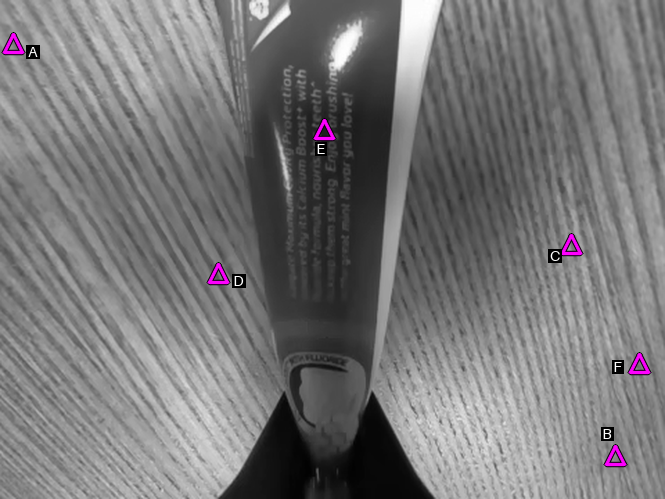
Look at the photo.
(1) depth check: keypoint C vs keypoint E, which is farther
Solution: Looks like keypoint C.
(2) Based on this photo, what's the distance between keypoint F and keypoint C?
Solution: Estimated: 3.6 cm.
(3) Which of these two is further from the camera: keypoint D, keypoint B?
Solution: Keypoint B sits farther back.
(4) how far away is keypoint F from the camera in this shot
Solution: Depth: 9.8 cm.
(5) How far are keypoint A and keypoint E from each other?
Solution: 5.3 cm
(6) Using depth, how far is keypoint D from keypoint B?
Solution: Roughly 10.5 cm in a straight line.
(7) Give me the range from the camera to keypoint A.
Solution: 7.0 cm, roughly.
